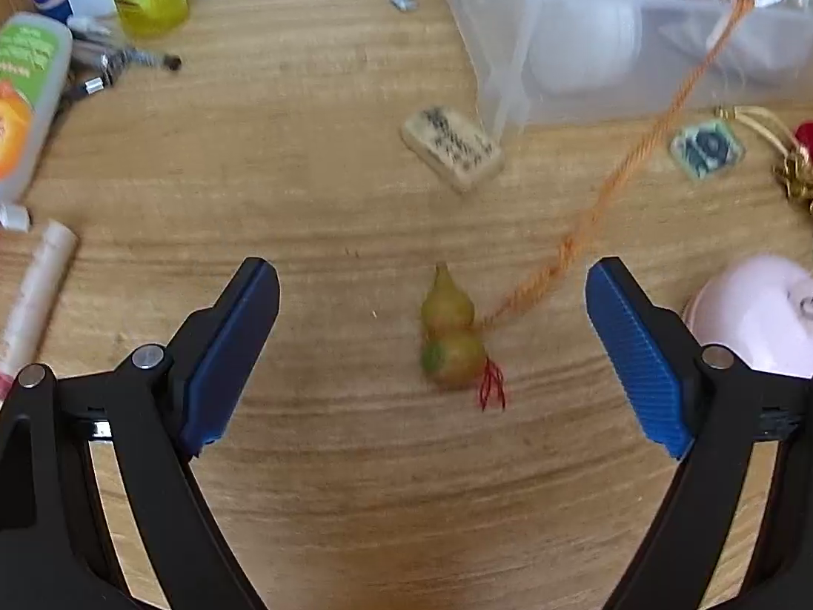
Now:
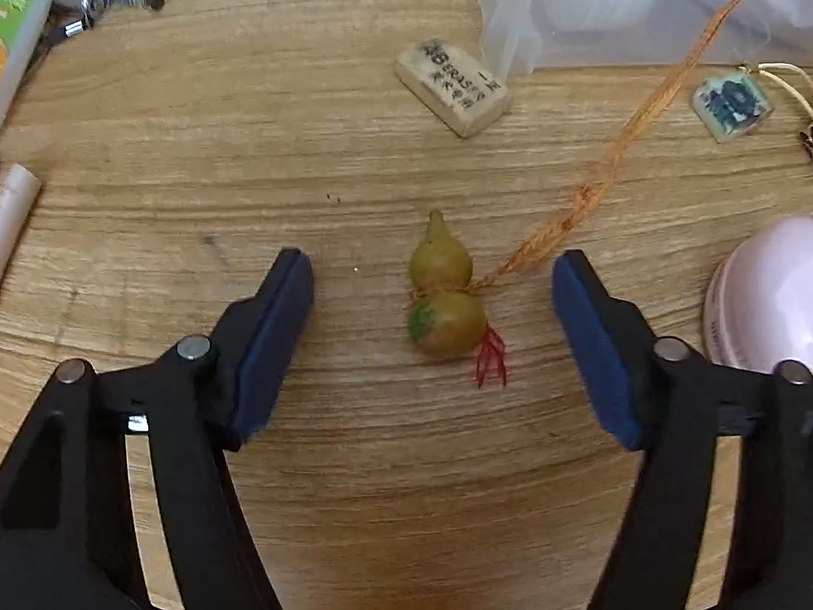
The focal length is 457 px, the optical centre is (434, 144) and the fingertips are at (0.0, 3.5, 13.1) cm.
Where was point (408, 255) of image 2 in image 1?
[420, 301]
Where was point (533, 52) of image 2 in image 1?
[524, 115]
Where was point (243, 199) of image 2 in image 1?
[271, 254]
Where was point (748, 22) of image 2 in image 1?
[725, 68]
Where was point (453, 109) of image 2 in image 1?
[454, 170]
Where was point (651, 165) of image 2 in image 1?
[631, 211]
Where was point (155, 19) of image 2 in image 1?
[173, 80]
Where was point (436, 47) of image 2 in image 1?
[436, 112]
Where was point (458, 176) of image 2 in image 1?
[460, 230]
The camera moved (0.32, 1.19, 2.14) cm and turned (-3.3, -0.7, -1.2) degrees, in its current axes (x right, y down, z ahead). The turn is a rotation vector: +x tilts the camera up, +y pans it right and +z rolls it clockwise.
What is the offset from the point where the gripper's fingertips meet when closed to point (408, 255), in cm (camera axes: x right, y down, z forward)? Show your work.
Match in image 1: (420, 301)
Lens distortion: too large to triangulate
Depth by eye: about 13.1 cm
Right of the camera = (x - centre x) * depth / focal length = (408 - 434) * 13.1 / 457 = -0.7 cm
Down from the camera = (y - centre y) * depth / focal length = (255 - 144) * 13.1 / 457 = 3.2 cm
From the fingertips = (right, down, depth) - fingertips = (-0.7, 3.2, 13.1) - (0.0, 3.5, 13.1) = (-0.7, -0.3, 0.0) cm
Between the fingers? yes
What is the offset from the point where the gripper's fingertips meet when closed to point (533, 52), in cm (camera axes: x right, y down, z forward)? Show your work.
Match in image 1: (524, 115)
Lens distortion: small
Corrected for the turn = (524, 115) rotated by (3.3, 0.7, 1.2) degrees = (531, 90)
Shift in y = 90 - 52 = 38 px
Pixels from centre = 90 - 144 = -54 px
Depth = (focal length * move down - pixels from centre * move ahead) / shift = (457 * 1.19 - (-54) * 2.14) / 38 = (543.83 - (-115.56)) / 38 = 659.39 / 38 = 17.4 cm
Right of the camera: about 3.9 cm
Down from the camera: about -3.6 cm
From the fingertips = (right, down, depth) - fingertips = (3.9, -3.6, 17.4) - (0.0, 3.5, 13.1) = (3.9, -7.1, 4.3) cm
Between the fingers? no
